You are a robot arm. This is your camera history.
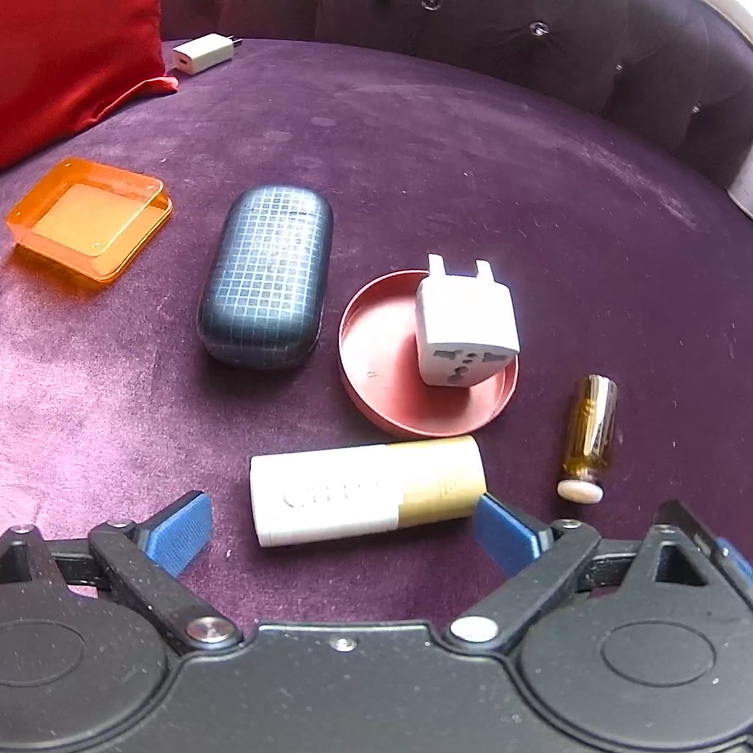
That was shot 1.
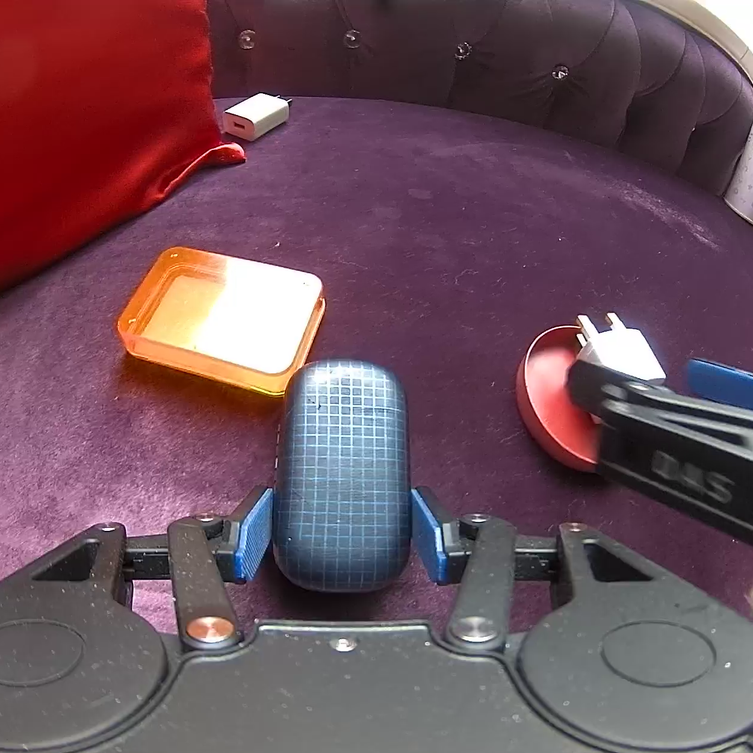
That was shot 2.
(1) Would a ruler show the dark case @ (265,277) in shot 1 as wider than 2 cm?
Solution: Yes
